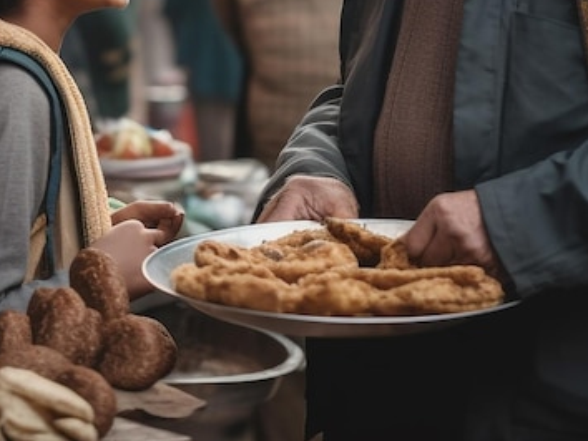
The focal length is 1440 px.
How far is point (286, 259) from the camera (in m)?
2.47
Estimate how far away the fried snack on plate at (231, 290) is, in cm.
227.5
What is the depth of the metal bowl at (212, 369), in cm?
259.0
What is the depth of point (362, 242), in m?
2.54
